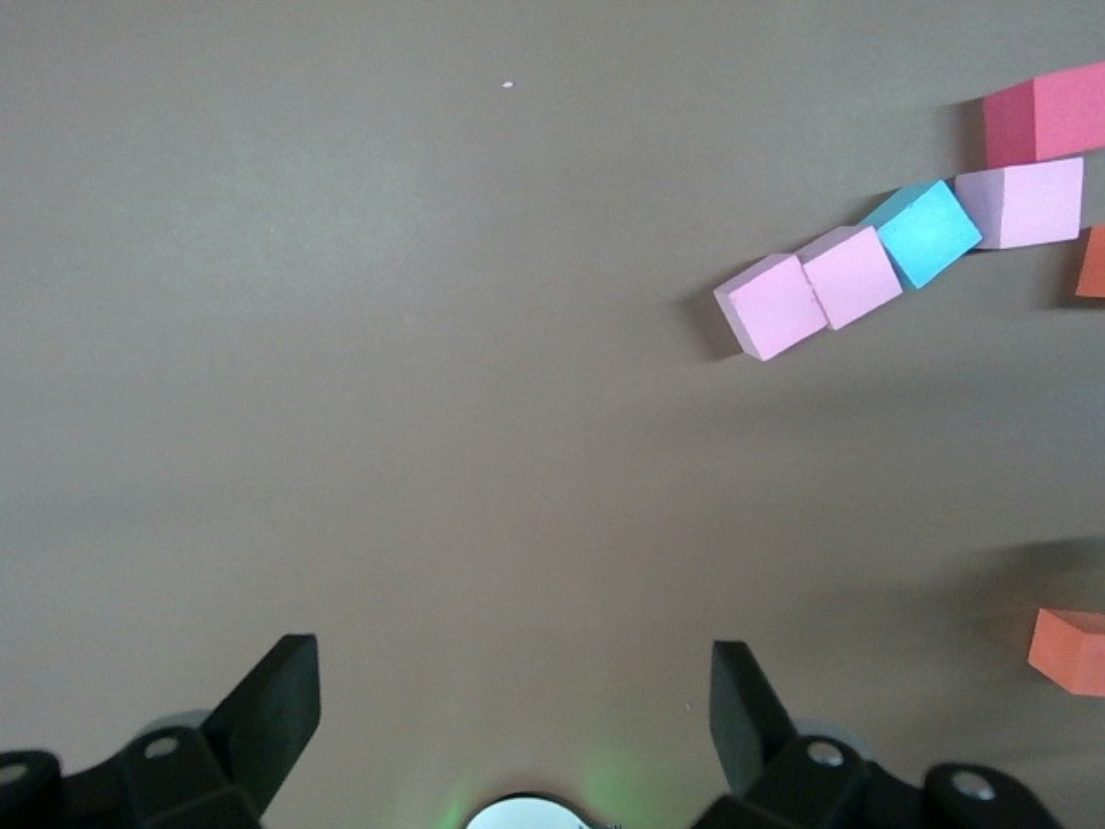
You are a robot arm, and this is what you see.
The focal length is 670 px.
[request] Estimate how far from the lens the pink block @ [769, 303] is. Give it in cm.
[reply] Around 52.8 cm
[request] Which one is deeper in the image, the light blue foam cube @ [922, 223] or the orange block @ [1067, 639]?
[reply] The orange block
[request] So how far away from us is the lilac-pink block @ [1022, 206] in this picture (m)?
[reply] Around 0.508 m
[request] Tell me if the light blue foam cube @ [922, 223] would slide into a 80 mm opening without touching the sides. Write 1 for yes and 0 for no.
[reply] 1
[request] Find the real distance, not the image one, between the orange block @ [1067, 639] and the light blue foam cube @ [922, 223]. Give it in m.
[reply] Around 0.418 m
